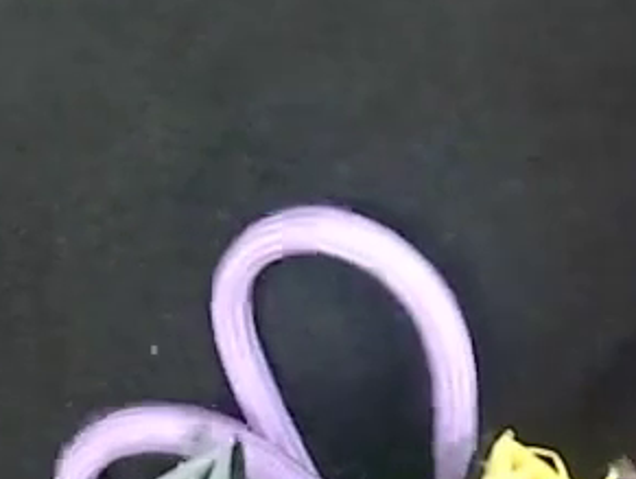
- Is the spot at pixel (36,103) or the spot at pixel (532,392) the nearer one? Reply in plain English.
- That's the spot at pixel (36,103).
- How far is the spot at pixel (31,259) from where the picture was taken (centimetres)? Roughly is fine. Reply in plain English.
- 14 centimetres from the camera.
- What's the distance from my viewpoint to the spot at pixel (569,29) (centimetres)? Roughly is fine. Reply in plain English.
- It's about 13 centimetres away.
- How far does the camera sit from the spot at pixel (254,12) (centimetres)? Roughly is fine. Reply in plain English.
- Its depth is about 13 centimetres.
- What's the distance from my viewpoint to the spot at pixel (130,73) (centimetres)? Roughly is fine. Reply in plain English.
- Around 13 centimetres.
